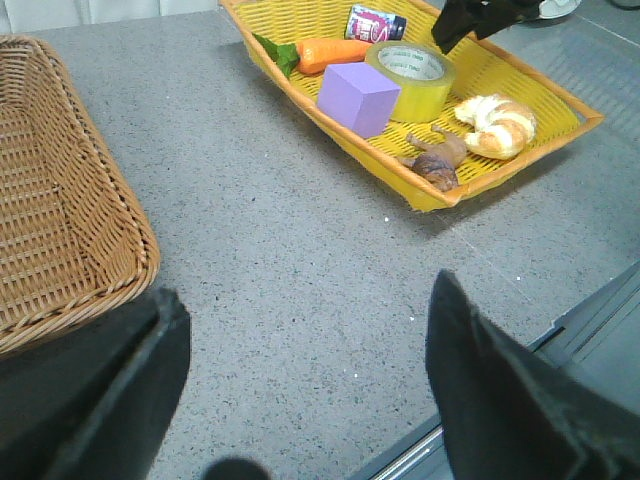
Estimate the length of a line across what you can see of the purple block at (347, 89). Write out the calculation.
Real size ≈ 8.3 cm
Endpoints: (324, 75), (389, 115)
Size in the image = √((389 - 324)² + (115 - 75)²) = 76 px
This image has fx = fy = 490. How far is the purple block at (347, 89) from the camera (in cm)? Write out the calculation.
Depth = focal length · real size / size in the image = 490 · 8.3 / 76 = 53.5 cm
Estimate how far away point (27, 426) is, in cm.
6.2
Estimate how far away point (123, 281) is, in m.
0.300
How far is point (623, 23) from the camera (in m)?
0.972
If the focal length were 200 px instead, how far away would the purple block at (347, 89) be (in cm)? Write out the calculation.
Depth = focal length · real size / size in the image = 200 · 8.3 / 76 = 21.8 cm
